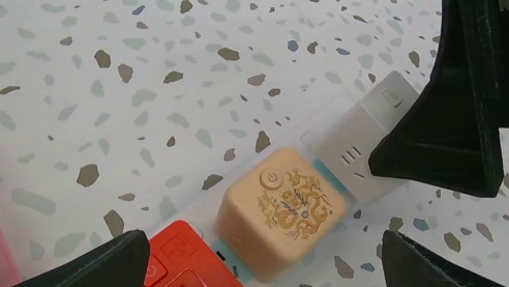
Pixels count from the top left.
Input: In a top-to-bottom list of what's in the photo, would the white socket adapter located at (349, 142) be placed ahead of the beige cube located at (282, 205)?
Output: yes
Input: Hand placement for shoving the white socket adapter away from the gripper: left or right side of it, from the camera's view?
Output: left
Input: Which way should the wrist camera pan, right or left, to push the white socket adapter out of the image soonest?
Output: left
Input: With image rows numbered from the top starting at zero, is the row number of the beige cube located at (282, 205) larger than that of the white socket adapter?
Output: yes
